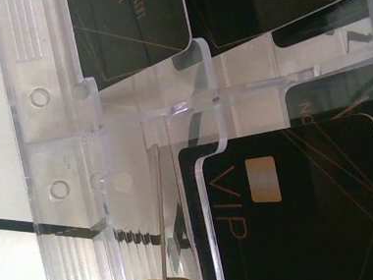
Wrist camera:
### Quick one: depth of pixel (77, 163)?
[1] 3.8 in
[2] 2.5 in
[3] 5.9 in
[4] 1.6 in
[3]

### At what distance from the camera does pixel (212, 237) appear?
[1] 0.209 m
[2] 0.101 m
[2]

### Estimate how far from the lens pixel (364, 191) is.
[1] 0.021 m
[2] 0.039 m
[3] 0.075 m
[3]

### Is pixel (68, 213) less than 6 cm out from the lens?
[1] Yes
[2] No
[2]

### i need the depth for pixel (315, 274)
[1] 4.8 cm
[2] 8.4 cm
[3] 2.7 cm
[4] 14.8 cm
[2]

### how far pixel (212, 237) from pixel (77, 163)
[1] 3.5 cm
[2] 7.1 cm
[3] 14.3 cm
[2]

